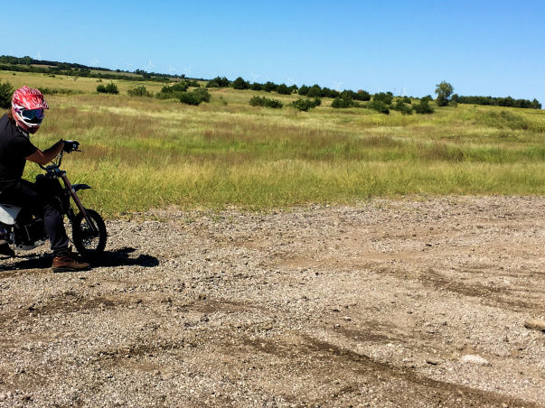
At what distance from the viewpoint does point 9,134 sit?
555cm

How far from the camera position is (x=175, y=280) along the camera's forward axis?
20.2 ft

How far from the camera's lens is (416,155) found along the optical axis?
22815 millimetres

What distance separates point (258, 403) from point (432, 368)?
1.48 m

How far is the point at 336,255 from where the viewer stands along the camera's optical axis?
7.77 metres

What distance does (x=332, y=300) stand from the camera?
5.91m

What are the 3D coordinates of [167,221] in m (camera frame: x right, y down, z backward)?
(-1.67, 0.28, -9.18)

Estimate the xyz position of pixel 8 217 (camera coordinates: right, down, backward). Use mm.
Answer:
(-2722, 149, -5823)

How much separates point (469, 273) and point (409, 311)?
1.85 metres

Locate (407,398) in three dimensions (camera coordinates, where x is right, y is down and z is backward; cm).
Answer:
(87, 127, -405)

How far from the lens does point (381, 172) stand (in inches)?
619

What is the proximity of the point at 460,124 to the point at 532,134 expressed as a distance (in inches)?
269

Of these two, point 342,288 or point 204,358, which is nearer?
point 204,358

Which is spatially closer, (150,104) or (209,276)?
(209,276)

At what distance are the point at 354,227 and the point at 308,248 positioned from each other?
1802 millimetres

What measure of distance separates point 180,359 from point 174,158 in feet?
44.9

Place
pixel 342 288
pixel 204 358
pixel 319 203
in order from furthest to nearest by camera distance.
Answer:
1. pixel 319 203
2. pixel 342 288
3. pixel 204 358

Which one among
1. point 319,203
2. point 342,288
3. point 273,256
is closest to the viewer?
point 342,288

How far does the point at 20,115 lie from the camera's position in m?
5.54

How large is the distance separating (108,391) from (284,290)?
2680 millimetres

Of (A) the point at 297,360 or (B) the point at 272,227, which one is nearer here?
(A) the point at 297,360

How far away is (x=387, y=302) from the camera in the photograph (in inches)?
234

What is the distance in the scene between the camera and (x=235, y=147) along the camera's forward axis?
24319 mm
